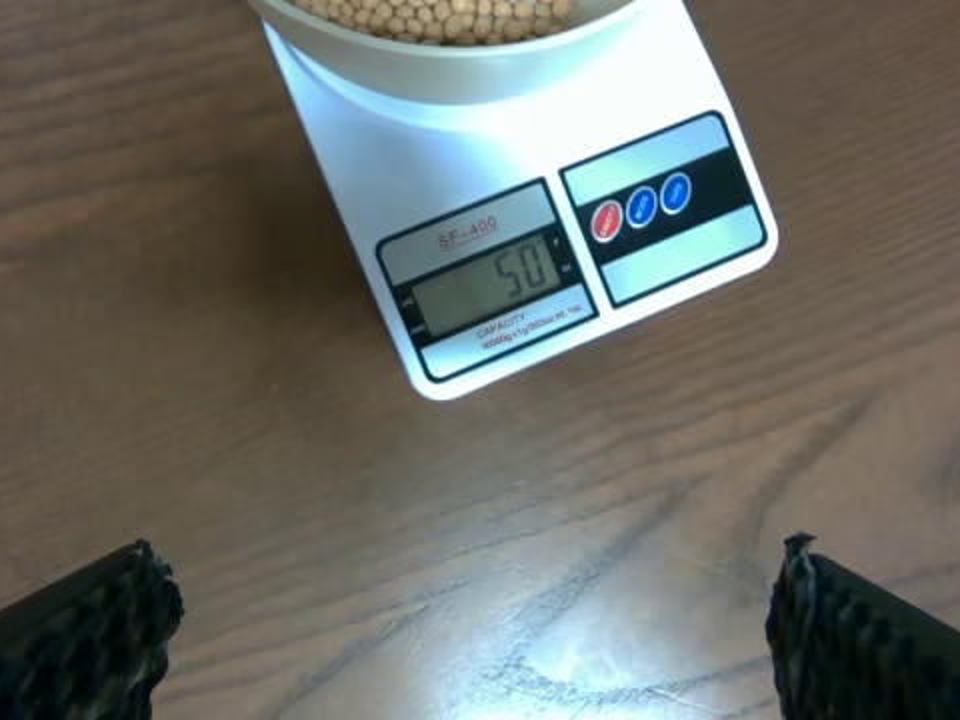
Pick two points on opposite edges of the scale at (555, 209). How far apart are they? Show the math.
True size: about 14.9 cm
Edge pixels: (345, 220), (712, 67)
Apparent size = sqrt((712 - 345)^2 + (220 - 67)^2) = 398 px
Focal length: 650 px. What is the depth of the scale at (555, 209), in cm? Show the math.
Depth = focal length * true size / apparent size = 650 * 14.9 / 398 = 24.3 cm
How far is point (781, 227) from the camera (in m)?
0.26
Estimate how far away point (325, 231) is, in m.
0.25
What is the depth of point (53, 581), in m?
0.23
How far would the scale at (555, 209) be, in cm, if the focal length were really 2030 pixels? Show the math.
Depth = focal length * true size / apparent size = 2030 * 14.9 / 398 = 76.0 cm
